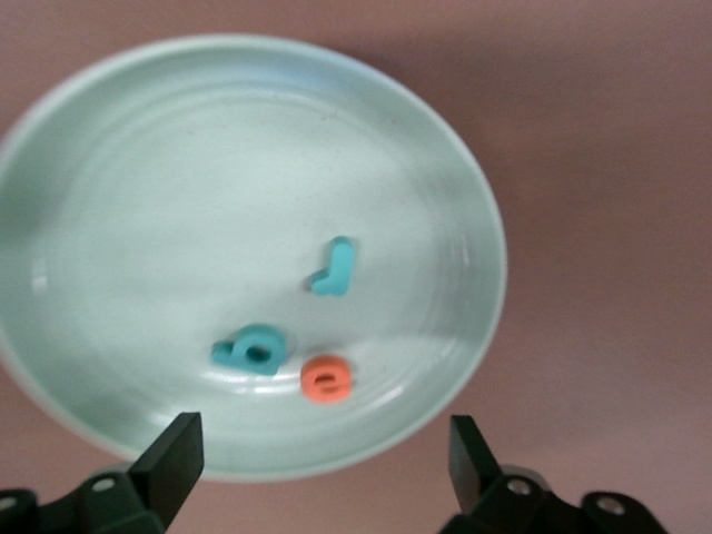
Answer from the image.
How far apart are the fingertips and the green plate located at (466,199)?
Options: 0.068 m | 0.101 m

0.101 m

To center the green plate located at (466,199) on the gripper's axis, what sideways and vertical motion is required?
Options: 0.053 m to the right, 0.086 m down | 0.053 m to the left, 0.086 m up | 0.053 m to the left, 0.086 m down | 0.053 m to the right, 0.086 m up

0.053 m to the right, 0.086 m up

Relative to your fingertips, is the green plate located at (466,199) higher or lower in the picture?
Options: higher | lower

higher

